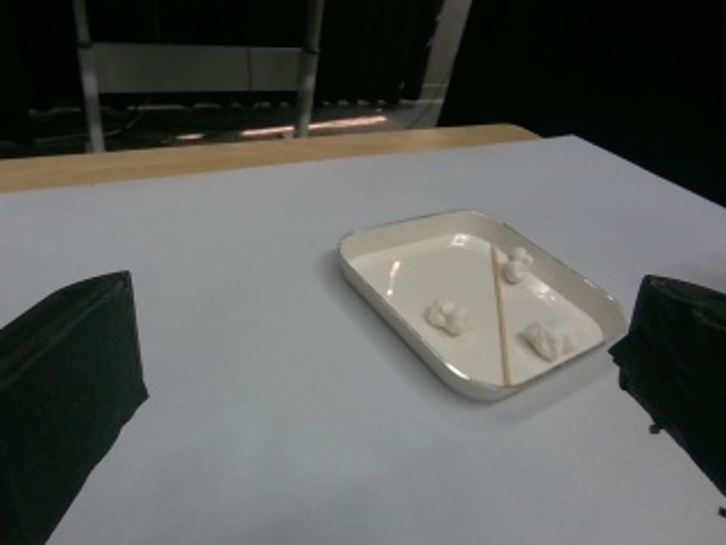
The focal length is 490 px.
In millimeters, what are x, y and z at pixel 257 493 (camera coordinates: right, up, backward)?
(-43, -91, -198)

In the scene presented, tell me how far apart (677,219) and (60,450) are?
1.892 feet

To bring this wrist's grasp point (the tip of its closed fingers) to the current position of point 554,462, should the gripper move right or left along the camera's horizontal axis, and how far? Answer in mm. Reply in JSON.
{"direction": "right", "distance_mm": 89}

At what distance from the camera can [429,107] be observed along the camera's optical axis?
269.6 centimetres

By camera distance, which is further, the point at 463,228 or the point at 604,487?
the point at 463,228

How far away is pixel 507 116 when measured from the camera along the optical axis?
4.092ft

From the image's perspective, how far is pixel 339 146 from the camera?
0.558m

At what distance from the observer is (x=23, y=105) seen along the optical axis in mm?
1412

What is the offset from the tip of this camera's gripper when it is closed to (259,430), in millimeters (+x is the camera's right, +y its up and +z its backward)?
(-50, -65, -108)

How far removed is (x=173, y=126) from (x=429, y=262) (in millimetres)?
1892

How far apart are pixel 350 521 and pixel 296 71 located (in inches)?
70.75

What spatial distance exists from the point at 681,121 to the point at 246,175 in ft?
2.684

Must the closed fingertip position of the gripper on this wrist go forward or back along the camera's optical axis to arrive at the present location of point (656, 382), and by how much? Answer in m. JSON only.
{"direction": "back", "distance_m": 0.032}

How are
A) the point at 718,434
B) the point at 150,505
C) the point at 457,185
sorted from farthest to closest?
the point at 457,185 → the point at 150,505 → the point at 718,434

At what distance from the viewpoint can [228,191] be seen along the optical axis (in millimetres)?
393

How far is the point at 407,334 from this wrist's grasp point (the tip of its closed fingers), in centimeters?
16.6

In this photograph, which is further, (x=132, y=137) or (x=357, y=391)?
(x=132, y=137)

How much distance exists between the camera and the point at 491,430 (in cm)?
24.9

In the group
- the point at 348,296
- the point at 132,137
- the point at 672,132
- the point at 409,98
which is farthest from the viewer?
the point at 409,98

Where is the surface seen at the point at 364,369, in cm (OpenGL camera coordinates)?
(0.0, -5.2, -26.6)

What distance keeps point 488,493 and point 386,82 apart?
246.3 centimetres

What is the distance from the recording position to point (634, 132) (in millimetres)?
954

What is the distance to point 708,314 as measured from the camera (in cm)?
7.5

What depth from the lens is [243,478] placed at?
203 millimetres

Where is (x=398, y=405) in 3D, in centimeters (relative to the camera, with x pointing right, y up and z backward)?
(1.7, -6.7, -25.0)

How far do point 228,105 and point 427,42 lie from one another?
1.033 meters

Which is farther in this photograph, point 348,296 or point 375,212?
point 375,212
